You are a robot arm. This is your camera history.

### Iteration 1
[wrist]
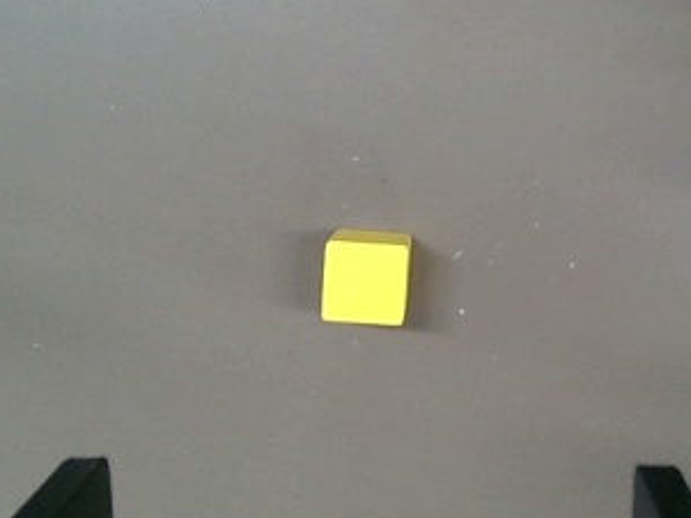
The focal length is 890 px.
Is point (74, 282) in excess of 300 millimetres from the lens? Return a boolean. True

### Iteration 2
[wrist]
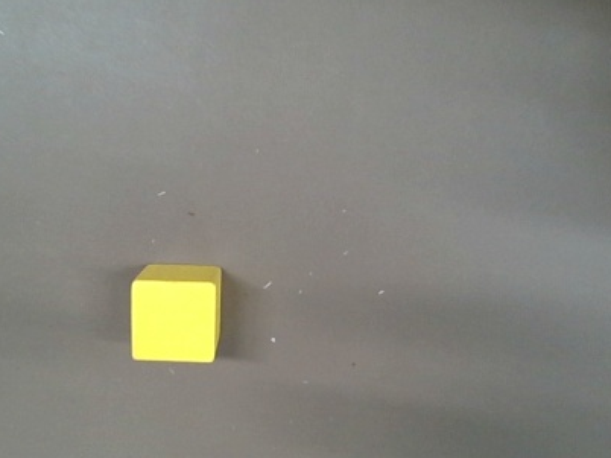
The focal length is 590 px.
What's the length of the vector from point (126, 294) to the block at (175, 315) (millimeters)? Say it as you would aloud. Sixty-five millimetres

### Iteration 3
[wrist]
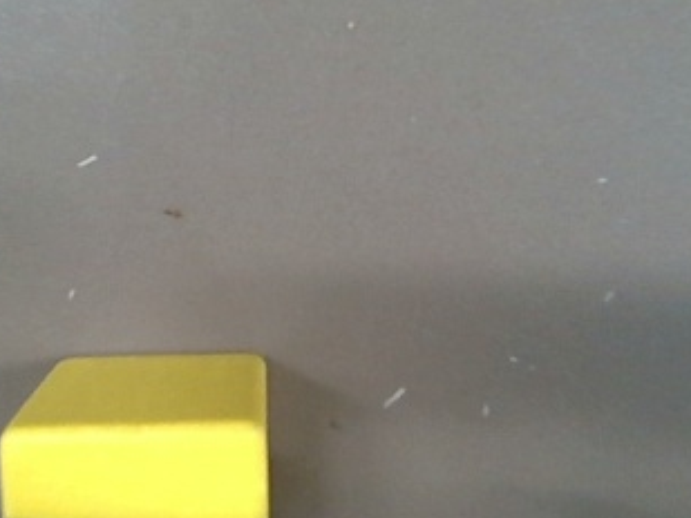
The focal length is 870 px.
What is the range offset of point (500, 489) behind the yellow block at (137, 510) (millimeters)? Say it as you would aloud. Fifty-seven millimetres
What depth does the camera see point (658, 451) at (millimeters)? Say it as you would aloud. Two hundred twelve millimetres

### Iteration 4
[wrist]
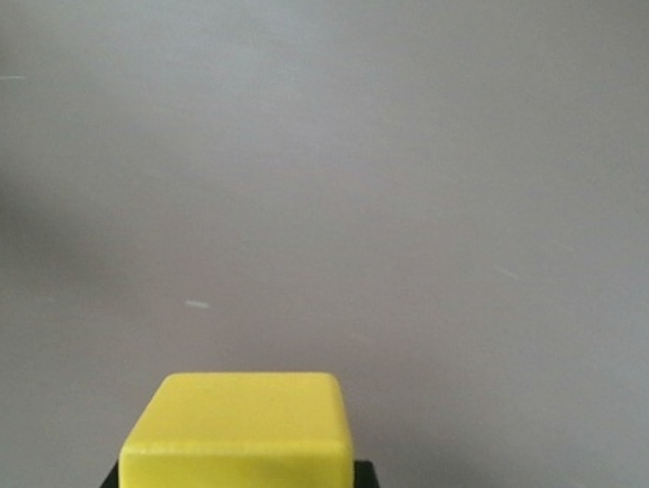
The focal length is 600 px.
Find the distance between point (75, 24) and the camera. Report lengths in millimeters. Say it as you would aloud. Three hundred seventy-two millimetres
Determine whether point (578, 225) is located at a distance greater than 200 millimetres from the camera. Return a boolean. True
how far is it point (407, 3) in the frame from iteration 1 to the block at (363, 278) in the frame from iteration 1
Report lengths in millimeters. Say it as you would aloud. One hundred seventy-seven millimetres
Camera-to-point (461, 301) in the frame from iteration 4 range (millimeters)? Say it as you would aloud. Three hundred sixty-nine millimetres
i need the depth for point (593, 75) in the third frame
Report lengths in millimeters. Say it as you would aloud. One hundred ninety-six millimetres
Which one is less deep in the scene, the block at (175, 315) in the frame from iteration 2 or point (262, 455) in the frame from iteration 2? The block at (175, 315) in the frame from iteration 2
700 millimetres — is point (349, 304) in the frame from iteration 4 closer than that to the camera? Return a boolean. True
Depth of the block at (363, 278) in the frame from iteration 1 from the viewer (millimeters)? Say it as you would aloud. Five hundred thirty-seven millimetres
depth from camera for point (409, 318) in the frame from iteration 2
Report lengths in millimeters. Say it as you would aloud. Three hundred ninety-four millimetres
